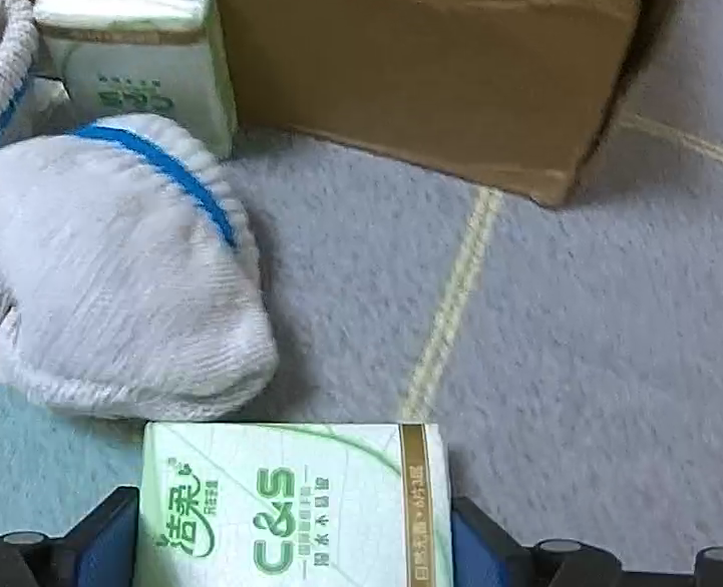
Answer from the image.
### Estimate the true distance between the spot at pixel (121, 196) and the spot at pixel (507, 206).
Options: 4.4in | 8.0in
4.4in

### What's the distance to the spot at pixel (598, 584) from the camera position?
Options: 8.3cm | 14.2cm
8.3cm

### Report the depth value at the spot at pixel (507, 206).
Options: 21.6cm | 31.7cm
21.6cm

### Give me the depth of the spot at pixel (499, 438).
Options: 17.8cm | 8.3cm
17.8cm

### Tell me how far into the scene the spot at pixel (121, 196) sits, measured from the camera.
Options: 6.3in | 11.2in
6.3in

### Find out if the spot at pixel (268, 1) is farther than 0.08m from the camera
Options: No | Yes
Yes

